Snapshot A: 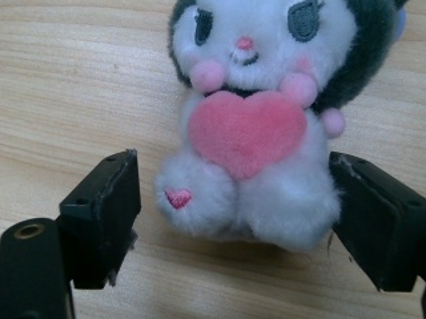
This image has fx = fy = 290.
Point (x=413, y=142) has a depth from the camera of 4.9 in.
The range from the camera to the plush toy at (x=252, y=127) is 3.1 in.
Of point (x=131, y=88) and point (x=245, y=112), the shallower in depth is point (x=245, y=112).
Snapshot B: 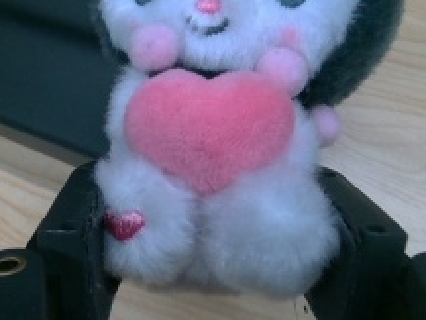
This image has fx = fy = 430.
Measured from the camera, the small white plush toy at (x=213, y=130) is 2.8 in away.
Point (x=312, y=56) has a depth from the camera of 3.1 in.
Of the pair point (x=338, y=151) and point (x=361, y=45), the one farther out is point (x=338, y=151).
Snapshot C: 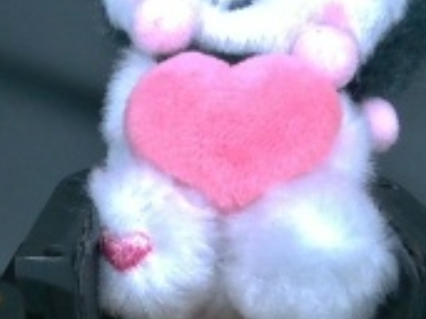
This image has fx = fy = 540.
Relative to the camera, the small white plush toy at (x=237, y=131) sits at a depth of 2.9 in.
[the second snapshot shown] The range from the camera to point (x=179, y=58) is 3.2 in.
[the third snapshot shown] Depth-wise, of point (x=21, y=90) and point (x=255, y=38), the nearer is point (x=255, y=38).
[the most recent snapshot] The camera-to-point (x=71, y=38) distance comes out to 6.5 in.
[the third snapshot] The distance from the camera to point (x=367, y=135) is 3.3 in.
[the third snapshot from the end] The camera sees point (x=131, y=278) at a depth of 4.6 in.
